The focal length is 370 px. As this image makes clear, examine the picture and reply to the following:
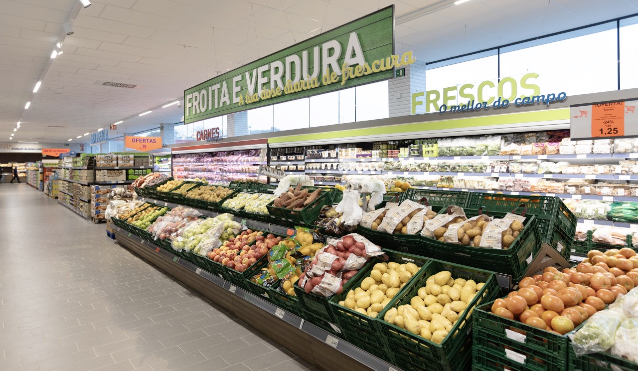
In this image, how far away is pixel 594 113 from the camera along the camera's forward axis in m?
3.60

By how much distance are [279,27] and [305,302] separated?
5696 millimetres

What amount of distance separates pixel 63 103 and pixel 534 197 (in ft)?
53.7

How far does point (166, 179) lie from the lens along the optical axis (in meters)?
7.58

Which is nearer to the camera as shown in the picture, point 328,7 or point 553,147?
point 553,147

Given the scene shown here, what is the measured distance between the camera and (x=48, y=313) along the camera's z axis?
392 cm

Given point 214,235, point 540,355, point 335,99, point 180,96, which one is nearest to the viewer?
point 540,355

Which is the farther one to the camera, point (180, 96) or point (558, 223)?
point (180, 96)

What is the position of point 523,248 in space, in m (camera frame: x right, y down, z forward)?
(1.17, 0.36, 2.11)

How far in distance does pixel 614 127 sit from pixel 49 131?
2945cm

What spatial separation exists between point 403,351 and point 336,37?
2.82 meters

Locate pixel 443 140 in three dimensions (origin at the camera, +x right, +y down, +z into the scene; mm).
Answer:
(2012, -722, 5965)

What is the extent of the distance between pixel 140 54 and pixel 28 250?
15.0 feet

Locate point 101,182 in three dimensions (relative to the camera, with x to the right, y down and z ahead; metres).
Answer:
(-6.09, -0.08, 10.34)

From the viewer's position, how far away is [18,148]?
3747 centimetres

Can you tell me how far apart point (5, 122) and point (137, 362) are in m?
23.4

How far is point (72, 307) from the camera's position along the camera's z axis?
13.4ft

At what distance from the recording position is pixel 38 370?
2805 mm

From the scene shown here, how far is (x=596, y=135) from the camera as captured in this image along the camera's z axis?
3580 millimetres

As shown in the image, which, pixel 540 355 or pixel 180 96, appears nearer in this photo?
pixel 540 355

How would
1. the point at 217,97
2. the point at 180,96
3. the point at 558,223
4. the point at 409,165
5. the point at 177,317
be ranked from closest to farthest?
the point at 558,223, the point at 177,317, the point at 217,97, the point at 409,165, the point at 180,96

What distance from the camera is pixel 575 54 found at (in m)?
7.00

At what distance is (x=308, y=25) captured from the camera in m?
6.77
